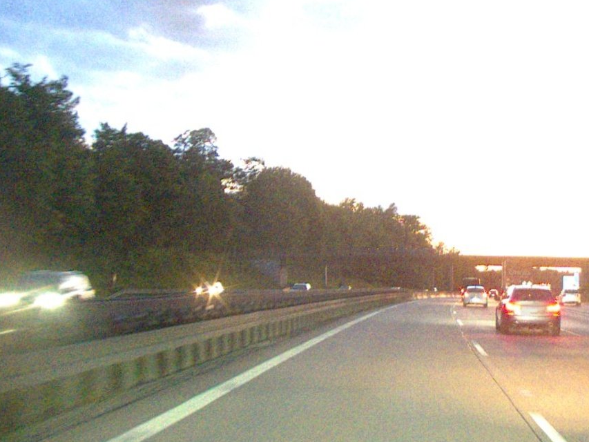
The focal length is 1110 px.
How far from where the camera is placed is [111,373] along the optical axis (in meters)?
15.2

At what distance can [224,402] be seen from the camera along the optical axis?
1386 centimetres

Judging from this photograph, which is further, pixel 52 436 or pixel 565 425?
pixel 565 425

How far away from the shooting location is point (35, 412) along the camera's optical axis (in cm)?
1228

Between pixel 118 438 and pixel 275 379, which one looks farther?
pixel 275 379

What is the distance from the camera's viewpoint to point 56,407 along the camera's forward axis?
13865mm

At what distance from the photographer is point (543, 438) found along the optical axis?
10551 millimetres

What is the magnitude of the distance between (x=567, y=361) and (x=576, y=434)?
10.9 meters

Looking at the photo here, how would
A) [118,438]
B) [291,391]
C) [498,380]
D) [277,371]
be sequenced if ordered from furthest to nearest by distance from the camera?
[277,371] > [498,380] > [291,391] > [118,438]

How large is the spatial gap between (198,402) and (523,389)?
185 inches

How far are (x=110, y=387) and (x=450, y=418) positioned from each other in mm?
5037

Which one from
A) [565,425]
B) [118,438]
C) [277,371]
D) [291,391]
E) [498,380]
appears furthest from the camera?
[277,371]

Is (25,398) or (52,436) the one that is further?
(25,398)

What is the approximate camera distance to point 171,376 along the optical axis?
1815 centimetres

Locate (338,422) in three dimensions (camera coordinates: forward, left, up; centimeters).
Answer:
(1188, -47, -205)

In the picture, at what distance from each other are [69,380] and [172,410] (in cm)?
140

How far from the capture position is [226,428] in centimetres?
1141

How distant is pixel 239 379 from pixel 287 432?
5.66 metres

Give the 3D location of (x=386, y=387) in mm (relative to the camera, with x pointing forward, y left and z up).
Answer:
(15751, -1299, -2264)

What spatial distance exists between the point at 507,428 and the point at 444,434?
36.1 inches

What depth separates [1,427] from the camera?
38.4ft

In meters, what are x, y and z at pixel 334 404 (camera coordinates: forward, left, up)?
(13.64, -0.49, -2.14)

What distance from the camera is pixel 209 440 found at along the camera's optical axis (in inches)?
417
